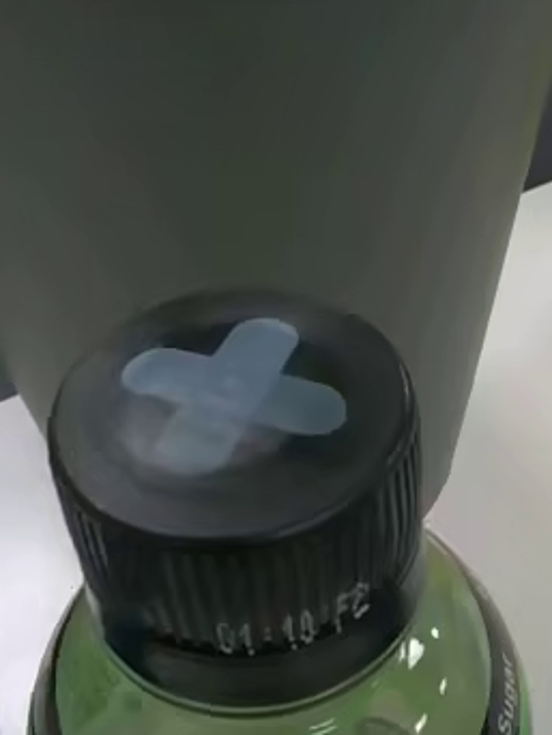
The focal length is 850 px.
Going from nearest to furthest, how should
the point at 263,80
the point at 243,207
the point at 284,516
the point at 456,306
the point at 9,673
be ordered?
the point at 284,516 < the point at 263,80 < the point at 243,207 < the point at 456,306 < the point at 9,673

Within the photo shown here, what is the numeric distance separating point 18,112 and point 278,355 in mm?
119

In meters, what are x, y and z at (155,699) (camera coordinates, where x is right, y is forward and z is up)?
(-0.011, 0.075, -0.030)

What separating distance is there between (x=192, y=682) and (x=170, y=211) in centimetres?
12.6

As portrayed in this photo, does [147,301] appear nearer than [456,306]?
Yes

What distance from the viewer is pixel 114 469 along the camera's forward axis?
0.061 metres

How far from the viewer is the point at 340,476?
6.0 centimetres

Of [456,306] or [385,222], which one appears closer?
[385,222]

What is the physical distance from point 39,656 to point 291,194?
186 mm

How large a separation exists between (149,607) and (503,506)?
26.8 cm

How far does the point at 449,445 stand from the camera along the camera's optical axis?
11.74 inches

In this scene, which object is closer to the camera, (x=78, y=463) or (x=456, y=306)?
(x=78, y=463)

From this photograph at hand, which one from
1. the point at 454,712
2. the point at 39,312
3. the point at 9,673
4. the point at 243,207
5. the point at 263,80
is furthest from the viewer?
the point at 9,673

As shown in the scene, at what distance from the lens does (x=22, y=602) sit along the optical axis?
0.297m

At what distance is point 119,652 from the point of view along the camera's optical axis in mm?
73

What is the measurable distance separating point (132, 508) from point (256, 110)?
0.393 feet

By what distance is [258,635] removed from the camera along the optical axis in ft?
0.204

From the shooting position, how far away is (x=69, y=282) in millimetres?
201

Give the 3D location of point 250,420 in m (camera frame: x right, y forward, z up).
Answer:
(-0.002, 0.063, -0.004)

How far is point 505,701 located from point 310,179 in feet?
0.386

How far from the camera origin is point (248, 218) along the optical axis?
7.17 inches

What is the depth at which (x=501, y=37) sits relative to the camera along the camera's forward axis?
178 millimetres

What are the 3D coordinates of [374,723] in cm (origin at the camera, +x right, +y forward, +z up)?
(0.9, 7.6, -3.3)
